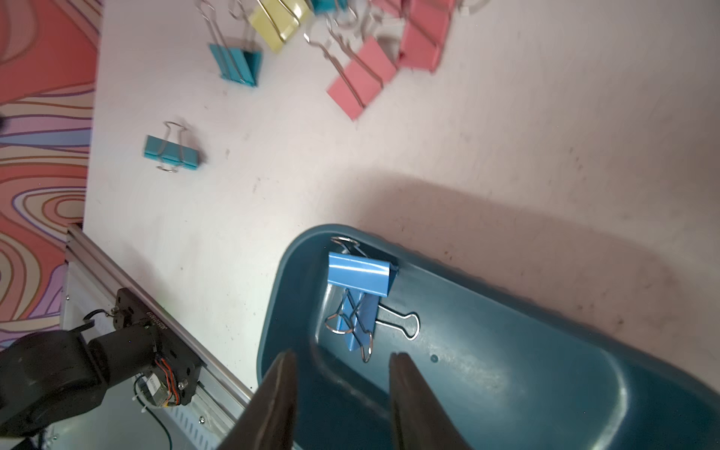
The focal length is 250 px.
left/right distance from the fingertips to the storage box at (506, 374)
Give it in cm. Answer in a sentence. The lateral shift required before the jaws line up with the storage box at (506, 374) is 11.3 cm to the right.
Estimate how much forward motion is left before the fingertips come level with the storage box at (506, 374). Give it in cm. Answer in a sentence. The axial distance from the jaws to the storage box at (506, 374) is 5.6 cm.
